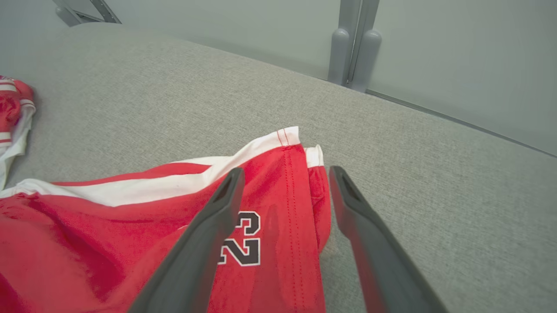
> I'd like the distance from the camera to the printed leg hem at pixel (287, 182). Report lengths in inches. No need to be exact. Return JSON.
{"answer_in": 7}
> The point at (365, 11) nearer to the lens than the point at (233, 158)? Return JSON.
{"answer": false}
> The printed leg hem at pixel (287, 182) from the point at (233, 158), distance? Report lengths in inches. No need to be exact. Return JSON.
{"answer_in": 2}
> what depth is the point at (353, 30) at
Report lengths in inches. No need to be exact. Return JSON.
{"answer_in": 18}
